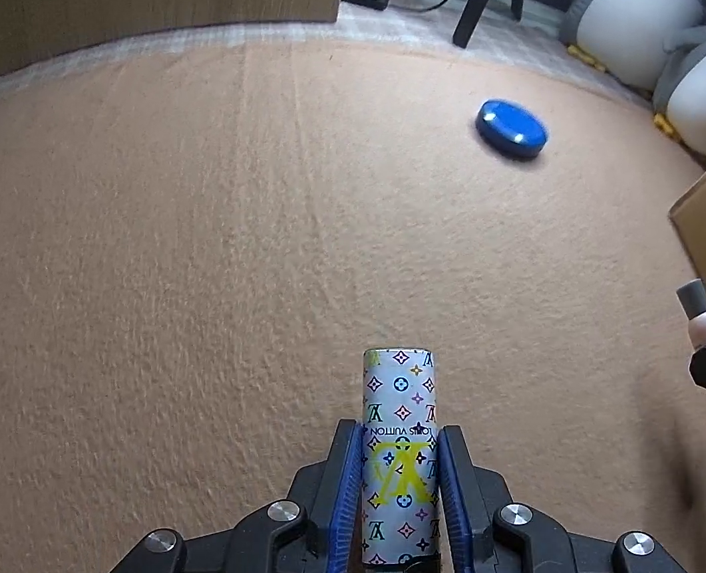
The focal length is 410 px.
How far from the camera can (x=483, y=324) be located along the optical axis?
17.6cm

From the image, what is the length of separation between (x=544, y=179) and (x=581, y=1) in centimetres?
35.2

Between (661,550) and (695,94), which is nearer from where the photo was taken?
(661,550)

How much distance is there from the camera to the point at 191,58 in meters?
0.254

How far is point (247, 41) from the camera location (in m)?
0.277

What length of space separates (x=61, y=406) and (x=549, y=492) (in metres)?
0.203

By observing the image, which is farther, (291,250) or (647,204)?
(647,204)

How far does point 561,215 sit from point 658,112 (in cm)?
30.9

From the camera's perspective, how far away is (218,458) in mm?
131

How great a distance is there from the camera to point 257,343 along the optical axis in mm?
156

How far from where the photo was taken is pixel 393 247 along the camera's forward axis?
189mm

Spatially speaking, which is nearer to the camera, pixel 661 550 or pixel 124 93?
pixel 661 550

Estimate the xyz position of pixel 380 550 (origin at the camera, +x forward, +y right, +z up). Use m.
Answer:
(0.097, 0.006, -0.073)

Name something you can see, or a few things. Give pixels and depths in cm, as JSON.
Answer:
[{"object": "patterned white lighter", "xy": [401, 472], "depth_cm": 10.6}]

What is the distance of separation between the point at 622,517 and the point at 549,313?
0.108m

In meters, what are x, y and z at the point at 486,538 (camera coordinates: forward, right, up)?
(0.068, 0.026, -0.051)

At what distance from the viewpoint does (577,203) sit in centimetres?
23.4

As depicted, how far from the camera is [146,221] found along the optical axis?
6.96 inches
